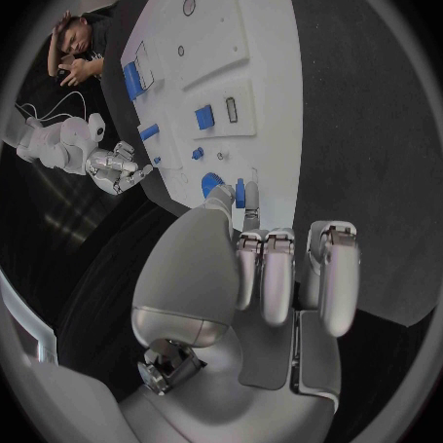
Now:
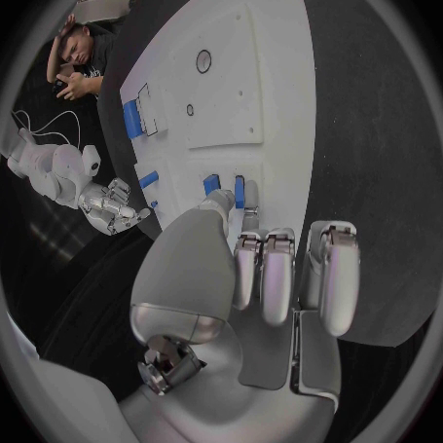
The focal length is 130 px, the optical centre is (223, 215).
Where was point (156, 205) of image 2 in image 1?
[159, 162]
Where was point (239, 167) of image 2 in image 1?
[228, 90]
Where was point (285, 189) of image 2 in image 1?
[278, 104]
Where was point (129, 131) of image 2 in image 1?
[130, 92]
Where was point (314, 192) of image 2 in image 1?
[311, 104]
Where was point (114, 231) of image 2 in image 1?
[119, 190]
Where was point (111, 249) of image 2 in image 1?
[124, 224]
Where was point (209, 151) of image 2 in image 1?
[201, 85]
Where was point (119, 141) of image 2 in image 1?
[123, 111]
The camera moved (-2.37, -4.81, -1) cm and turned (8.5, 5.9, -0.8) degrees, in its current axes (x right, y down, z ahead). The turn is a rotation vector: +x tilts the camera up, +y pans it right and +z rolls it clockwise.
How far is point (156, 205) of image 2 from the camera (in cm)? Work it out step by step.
Match in image 1: (159, 162)
Lens distortion: too large to triangulate
Estimated depth ~ 30.4 cm
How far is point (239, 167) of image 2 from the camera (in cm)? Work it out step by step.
Match in image 1: (228, 90)
Lens distortion: too large to triangulate
Estimated depth ~ 14.3 cm
